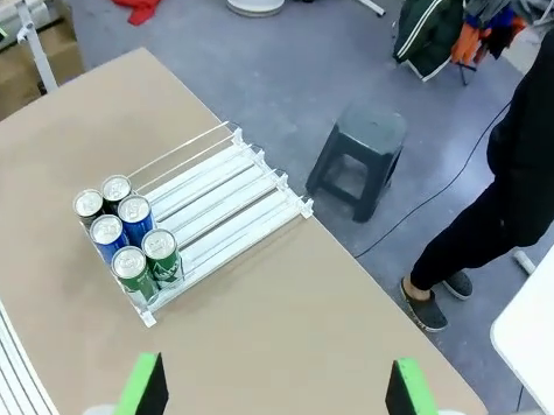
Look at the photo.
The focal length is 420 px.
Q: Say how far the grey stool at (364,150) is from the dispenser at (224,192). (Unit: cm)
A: 89.7
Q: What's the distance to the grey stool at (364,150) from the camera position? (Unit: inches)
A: 60.7
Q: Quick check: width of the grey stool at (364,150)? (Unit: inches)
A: 11.7
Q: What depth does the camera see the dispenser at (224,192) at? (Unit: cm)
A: 81.5
